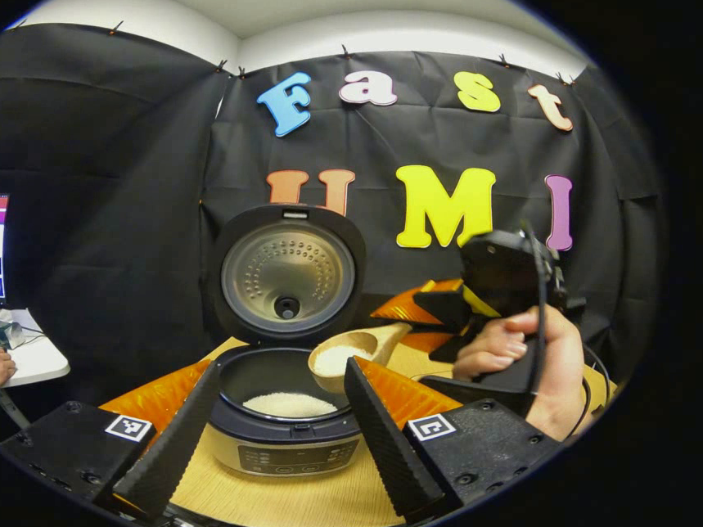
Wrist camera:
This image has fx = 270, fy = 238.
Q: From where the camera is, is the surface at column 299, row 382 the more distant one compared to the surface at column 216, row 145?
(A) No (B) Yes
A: A
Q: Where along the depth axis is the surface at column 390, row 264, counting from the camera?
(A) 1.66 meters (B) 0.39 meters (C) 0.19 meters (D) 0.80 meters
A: D
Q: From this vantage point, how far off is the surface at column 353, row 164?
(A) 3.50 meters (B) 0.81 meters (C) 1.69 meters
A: B
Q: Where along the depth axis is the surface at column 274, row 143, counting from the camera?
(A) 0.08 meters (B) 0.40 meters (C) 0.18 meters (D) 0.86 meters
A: D
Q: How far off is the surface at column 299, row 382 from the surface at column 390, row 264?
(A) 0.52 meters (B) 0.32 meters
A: A
